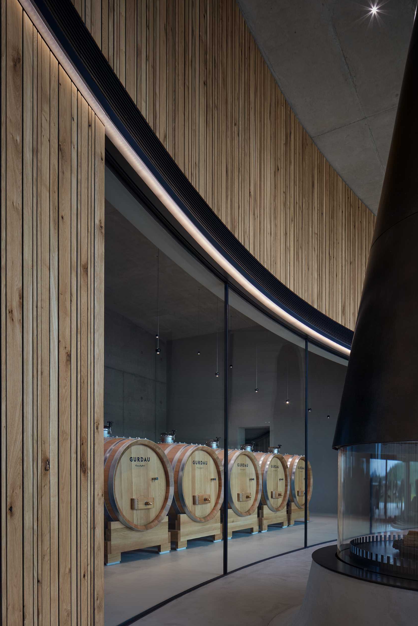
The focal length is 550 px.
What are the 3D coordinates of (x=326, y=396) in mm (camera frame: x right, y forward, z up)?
(1579, 7403, -1126)

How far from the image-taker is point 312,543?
6869mm

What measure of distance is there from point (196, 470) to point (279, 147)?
363cm

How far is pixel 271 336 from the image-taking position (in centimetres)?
623

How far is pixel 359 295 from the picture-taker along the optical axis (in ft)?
28.0

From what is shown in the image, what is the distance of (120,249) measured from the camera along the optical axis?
3371mm

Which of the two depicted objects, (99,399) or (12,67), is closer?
(12,67)

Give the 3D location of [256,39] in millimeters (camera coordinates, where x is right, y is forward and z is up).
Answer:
(489, 5631, 2813)

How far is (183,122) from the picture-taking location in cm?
397

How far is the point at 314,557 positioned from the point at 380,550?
0.41m

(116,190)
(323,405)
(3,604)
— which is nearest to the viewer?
(3,604)

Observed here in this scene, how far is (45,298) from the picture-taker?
2371mm

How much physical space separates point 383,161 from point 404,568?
5933mm

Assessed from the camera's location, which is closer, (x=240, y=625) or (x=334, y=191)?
(x=240, y=625)

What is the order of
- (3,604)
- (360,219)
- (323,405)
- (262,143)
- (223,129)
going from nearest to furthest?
1. (3,604)
2. (223,129)
3. (262,143)
4. (323,405)
5. (360,219)

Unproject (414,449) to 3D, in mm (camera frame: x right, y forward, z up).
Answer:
(1232, 3299, -824)

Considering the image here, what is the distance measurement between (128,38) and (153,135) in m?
0.55

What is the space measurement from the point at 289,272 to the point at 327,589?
3.79 m

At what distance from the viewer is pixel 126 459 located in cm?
370

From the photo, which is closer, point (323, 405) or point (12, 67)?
point (12, 67)

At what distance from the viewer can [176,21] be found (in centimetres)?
390

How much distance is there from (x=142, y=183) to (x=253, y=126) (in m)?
2.26

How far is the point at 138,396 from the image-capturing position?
3311 millimetres
